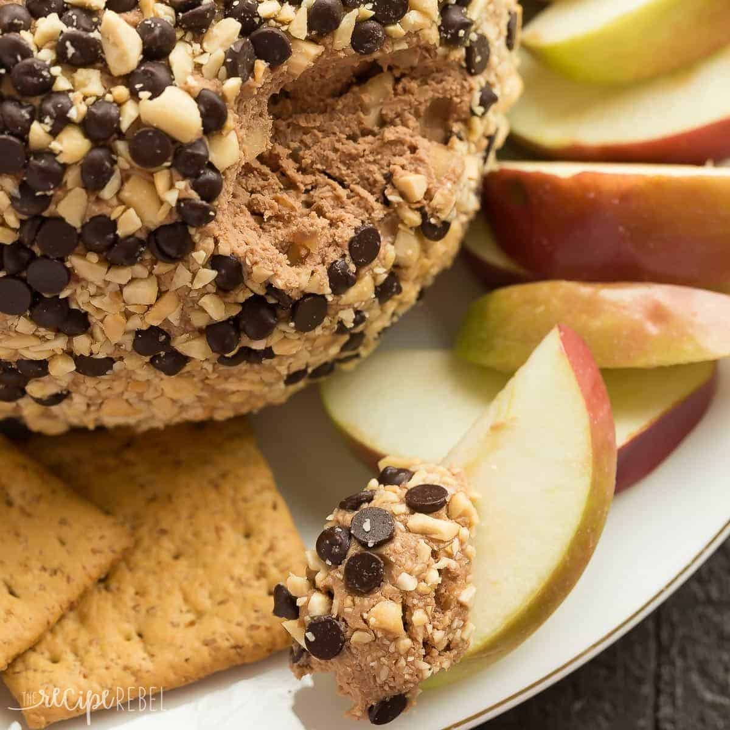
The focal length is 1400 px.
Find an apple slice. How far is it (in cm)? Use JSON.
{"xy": [475, 390], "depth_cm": 26.4}
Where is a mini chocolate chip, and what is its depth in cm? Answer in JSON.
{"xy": [171, 242], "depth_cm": 20.9}
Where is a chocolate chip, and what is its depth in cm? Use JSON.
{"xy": [212, 110], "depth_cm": 20.4}
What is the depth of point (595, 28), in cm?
26.3
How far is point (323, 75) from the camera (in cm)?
22.4
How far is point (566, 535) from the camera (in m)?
0.225
